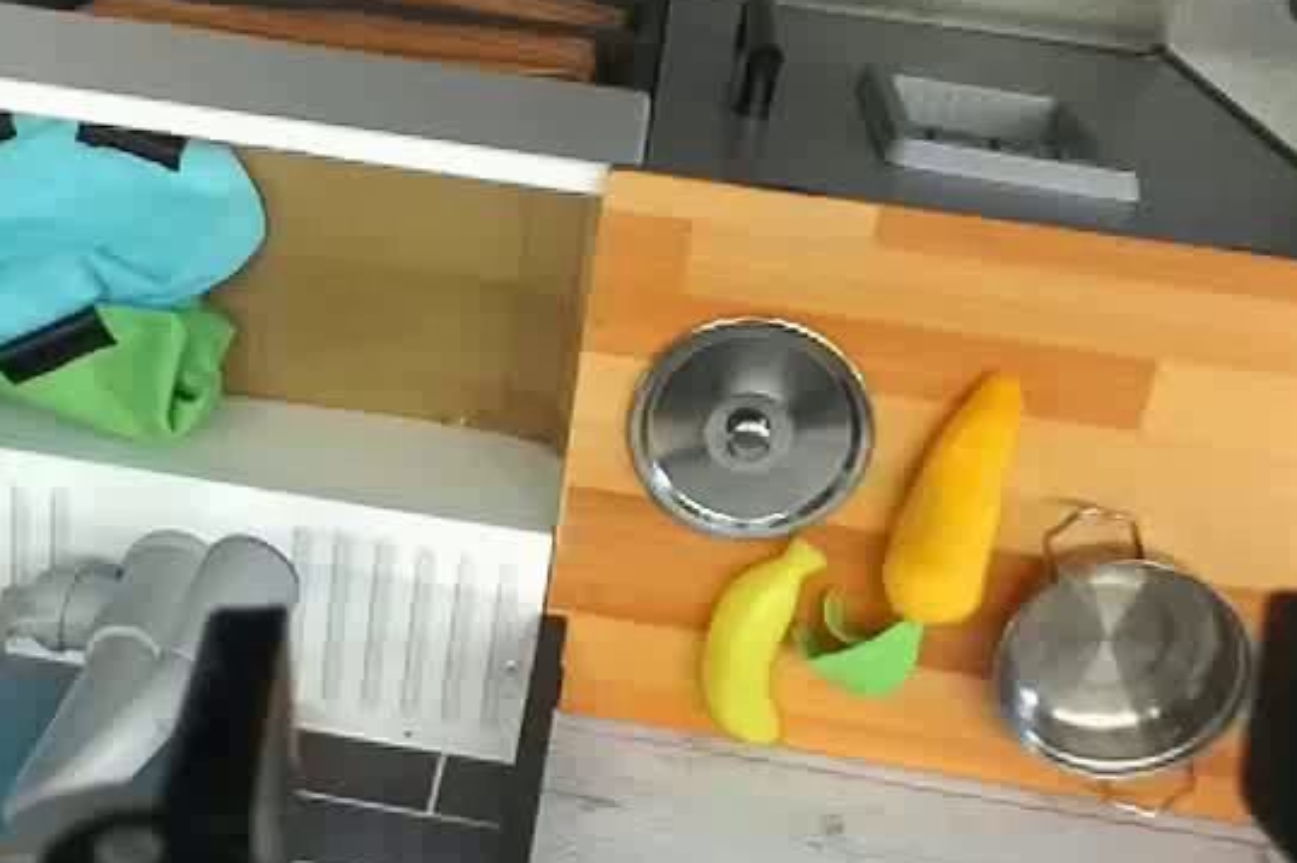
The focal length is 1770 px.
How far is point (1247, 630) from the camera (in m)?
0.697
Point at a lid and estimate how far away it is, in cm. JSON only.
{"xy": [748, 427], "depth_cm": 72.7}
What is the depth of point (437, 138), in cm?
72.8
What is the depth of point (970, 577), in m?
0.695
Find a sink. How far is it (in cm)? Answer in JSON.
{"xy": [420, 288], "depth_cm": 83.3}
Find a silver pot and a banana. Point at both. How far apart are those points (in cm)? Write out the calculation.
Silver pot: pixel (1122, 661), depth ≈ 71.1 cm
Banana: pixel (748, 637), depth ≈ 74.4 cm
Difference in the image plane ≈ 14.5 cm
Depth difference = 74.4 − 71.1 = 3.3 cm
Total distance = √(difference in the image plane² + depth difference²) = √(14.5² + 3.3²) = 14.9 cm
